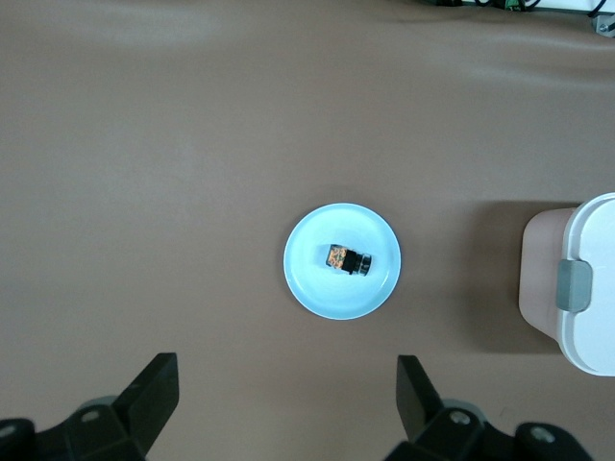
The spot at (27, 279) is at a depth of 59 cm.
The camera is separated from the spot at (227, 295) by 60 cm.
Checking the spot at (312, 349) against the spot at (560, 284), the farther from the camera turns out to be the spot at (312, 349).
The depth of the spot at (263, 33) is 58 cm.
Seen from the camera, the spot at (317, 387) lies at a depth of 62 cm.
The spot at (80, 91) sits 57 cm from the camera.
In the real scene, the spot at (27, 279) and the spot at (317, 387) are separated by 50 cm, point to point.
